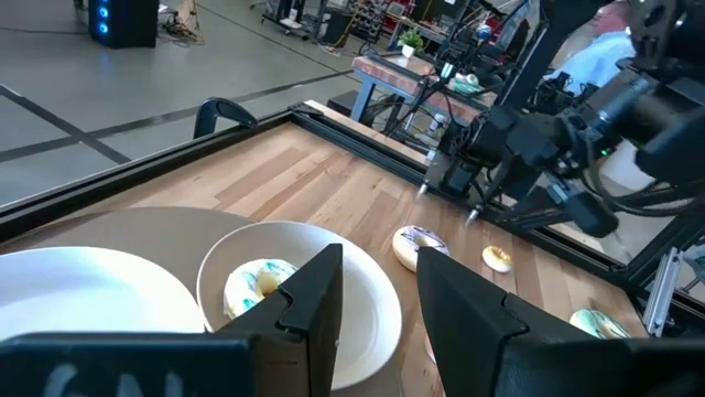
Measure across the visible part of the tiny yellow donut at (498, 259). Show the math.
True span ≈ 5.1 cm
Opposite edges: (484, 249), (510, 269)
Apparent span = √((510 - 484)² + (269 - 249)²) = 33 px
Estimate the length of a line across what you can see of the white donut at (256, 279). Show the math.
True span ≈ 6.8 cm
Opposite edges: (224, 303), (280, 259)
Apparent span = √((280 - 224)² + (303 - 259)²) = 71 px
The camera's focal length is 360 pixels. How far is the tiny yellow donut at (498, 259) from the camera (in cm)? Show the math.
Depth = focal length × true span / apparent span = 360 × 5.1 / 33 = 55.6 cm
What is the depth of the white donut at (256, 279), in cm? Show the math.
Depth = focal length × true span / apparent span = 360 × 6.8 / 71 = 34.5 cm
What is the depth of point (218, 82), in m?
3.410
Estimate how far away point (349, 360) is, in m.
0.326
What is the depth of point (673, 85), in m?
0.306
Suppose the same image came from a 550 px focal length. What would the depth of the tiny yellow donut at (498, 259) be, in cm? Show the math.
Depth = focal length × true span / apparent span = 550 × 5.1 / 33 = 85.0 cm
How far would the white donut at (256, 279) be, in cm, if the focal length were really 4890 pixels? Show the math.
Depth = focal length × true span / apparent span = 4890 × 6.8 / 71 = 468.3 cm
